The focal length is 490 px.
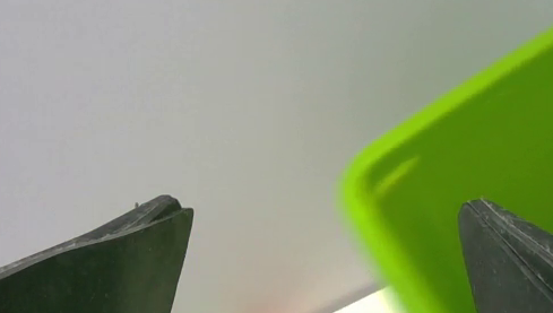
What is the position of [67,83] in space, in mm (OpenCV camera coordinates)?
(-180, -64, 447)

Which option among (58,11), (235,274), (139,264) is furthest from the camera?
(235,274)

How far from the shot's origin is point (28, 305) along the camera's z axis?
0.077 meters

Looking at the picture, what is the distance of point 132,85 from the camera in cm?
46.1

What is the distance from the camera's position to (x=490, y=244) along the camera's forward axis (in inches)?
4.60

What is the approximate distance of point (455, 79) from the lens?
1.697 feet

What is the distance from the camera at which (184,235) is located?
0.507 feet

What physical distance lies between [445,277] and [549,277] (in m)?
0.331

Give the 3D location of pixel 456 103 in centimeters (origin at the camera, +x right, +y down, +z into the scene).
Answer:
(13.0, -3.8, 34.2)

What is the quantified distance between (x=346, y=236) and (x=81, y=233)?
1.023ft

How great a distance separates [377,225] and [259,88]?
22.1 centimetres

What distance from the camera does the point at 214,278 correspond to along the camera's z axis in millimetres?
635

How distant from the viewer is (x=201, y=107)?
49.2cm

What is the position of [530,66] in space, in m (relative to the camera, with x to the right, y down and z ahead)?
(0.191, -0.068, 0.347)

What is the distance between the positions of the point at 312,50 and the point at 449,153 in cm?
17.7

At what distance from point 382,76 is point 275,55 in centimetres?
11.8

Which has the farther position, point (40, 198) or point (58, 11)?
point (40, 198)

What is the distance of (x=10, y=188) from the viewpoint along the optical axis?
50.7cm

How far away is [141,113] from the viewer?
482 millimetres

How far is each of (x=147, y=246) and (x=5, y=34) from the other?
0.366 m

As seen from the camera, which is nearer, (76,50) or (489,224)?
(489,224)

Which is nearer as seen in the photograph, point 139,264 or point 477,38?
point 139,264

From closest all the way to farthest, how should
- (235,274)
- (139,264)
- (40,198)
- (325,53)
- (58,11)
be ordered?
(139,264) < (58,11) < (325,53) < (40,198) < (235,274)
